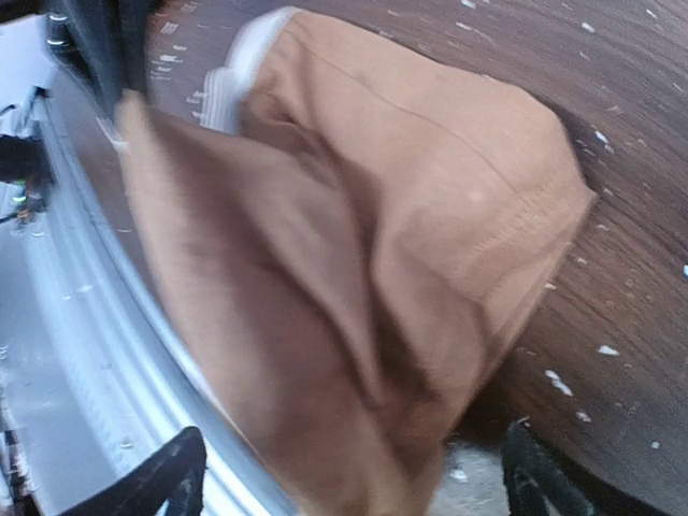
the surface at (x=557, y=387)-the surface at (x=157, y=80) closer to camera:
surface at (x=557, y=387)
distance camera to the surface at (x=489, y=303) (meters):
0.120
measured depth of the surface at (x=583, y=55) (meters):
0.112
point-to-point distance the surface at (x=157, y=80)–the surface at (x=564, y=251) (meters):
0.287
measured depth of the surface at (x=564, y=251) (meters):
0.113
